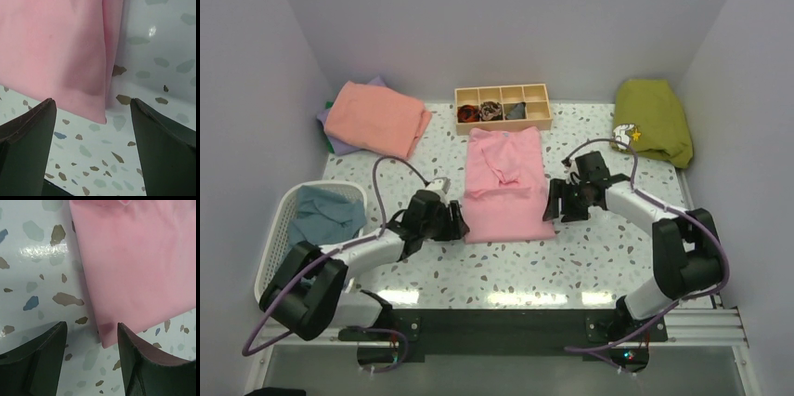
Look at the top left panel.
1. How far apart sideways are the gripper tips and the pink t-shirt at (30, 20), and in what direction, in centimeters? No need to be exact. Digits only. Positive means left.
5
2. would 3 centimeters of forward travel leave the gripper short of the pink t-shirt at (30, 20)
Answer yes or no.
yes
